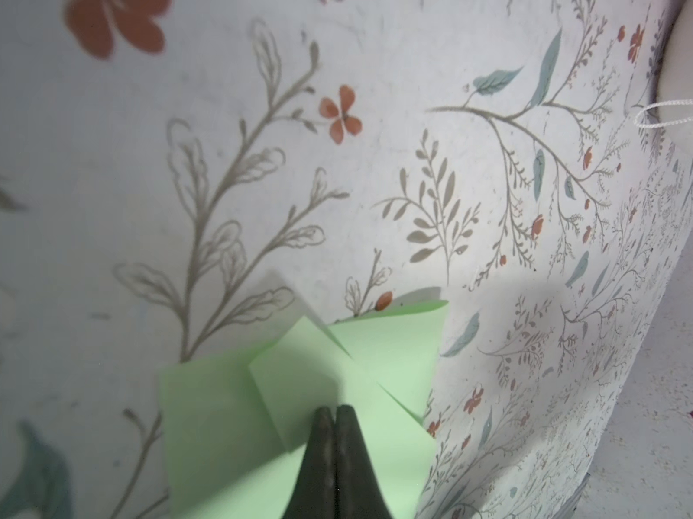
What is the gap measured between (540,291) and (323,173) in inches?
6.56

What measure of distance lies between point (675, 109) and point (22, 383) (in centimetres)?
30.6

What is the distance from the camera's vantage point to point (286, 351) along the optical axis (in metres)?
0.081

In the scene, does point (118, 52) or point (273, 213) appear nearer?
point (118, 52)

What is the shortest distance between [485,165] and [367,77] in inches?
2.44

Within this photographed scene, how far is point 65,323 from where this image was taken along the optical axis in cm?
5.1

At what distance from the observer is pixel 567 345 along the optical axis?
24.6 cm

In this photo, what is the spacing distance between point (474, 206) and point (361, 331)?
0.212 feet

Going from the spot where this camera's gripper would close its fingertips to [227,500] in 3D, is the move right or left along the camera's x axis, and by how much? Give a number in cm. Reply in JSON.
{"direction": "left", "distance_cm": 3.0}

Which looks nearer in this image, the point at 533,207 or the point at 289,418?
the point at 289,418

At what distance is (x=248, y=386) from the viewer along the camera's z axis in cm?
7.7

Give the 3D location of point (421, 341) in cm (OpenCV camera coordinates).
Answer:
(2.9, 3.1, 11.6)

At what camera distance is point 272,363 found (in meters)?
0.079

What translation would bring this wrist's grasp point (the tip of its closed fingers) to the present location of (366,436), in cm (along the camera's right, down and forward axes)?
(1.1, 1.3, 1.7)

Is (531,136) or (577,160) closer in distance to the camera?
(531,136)

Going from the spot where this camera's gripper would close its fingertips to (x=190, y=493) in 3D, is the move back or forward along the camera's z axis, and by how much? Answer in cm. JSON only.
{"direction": "back", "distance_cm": 1.9}

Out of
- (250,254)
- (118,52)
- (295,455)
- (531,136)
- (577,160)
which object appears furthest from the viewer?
(577,160)

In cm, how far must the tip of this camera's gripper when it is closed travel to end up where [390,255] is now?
5.4

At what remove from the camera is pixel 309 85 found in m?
0.065

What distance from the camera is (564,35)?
0.119 meters

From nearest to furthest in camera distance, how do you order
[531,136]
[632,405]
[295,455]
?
1. [295,455]
2. [531,136]
3. [632,405]

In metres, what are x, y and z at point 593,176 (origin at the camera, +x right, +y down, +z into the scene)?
(0.147, -0.047, 0.177)

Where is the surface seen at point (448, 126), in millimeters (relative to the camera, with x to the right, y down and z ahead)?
(33, -40, 95)

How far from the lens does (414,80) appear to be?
0.268 ft

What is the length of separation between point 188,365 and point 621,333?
19.35 inches

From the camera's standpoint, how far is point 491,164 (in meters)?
0.114

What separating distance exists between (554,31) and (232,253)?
0.143 m
